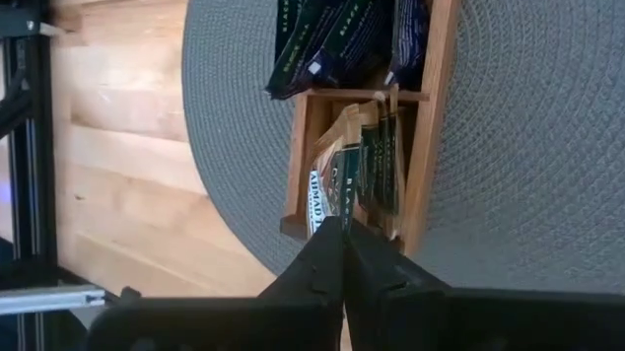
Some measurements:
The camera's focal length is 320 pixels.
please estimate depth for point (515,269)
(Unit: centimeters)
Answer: 18.8 centimeters.
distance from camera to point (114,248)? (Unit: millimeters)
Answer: 370 millimeters.
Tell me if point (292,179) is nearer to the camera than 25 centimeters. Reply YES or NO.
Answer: YES.
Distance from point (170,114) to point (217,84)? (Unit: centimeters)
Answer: 6.7 centimeters.
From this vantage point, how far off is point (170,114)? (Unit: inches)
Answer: 12.1 inches.
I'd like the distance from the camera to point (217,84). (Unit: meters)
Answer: 0.275 meters.
